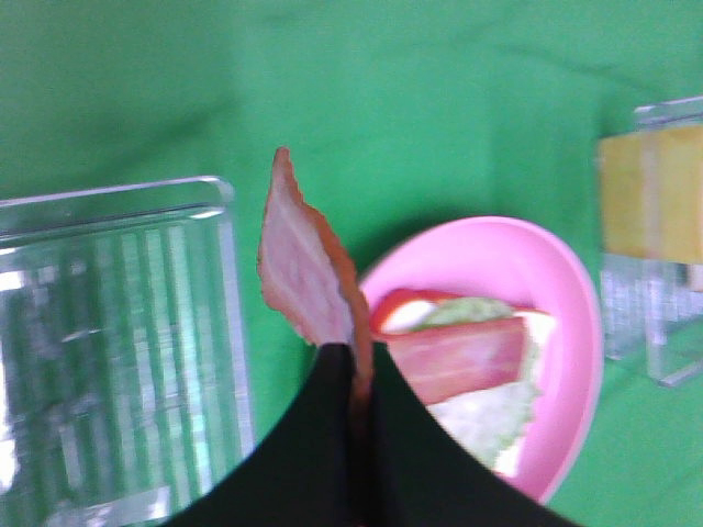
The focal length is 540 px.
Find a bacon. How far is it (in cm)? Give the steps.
Location: (445, 361)
Endpoints: (452, 325), (461, 392)
Size in the image = sqrt((461 - 452)^2 + (392 - 325)^2) = 68 px
Actual size: about 4.0 cm
Depth = focal length * actual size / size in the image = 540 * 4.0 / 68 = 31.8 cm
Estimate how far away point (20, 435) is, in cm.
24.4
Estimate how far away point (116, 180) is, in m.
0.259
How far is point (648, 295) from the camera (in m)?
0.381
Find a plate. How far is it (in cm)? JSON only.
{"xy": [506, 258], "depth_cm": 35.1}
